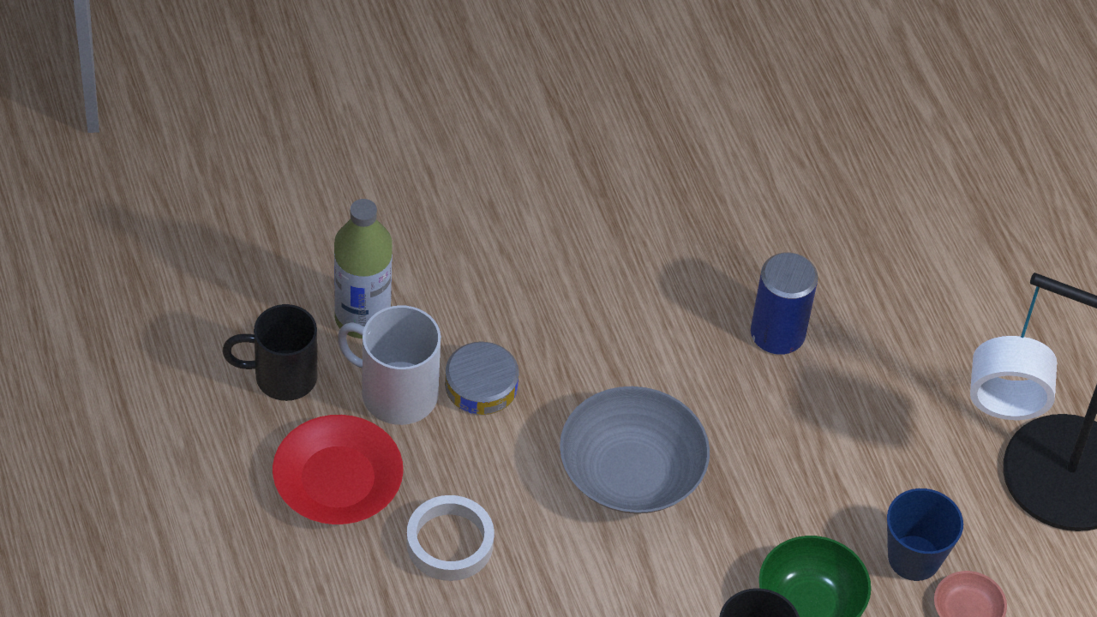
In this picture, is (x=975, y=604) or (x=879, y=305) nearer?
(x=975, y=604)

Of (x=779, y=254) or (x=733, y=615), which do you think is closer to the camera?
(x=733, y=615)

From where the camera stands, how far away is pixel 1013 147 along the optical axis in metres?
3.792

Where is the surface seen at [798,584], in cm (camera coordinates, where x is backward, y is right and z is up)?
(-340.0, 28.0, -30.9)

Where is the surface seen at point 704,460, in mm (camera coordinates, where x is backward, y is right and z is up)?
(-3444, 177, -173)

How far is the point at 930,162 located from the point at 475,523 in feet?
2.561

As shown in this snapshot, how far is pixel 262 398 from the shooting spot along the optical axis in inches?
138.23

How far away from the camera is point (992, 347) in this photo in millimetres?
3318

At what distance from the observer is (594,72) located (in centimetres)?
382.7

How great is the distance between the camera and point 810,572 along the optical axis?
3407 mm

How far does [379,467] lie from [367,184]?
0.414 metres

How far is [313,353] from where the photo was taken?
3.468 metres

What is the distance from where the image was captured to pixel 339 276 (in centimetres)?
349.0

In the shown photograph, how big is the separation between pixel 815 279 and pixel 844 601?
0.379 m

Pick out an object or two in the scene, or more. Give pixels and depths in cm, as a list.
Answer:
- plate (338, 469): 345.6 cm

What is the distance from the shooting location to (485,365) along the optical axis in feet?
11.525

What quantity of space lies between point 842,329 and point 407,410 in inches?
21.13

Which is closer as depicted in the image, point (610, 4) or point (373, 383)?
point (373, 383)
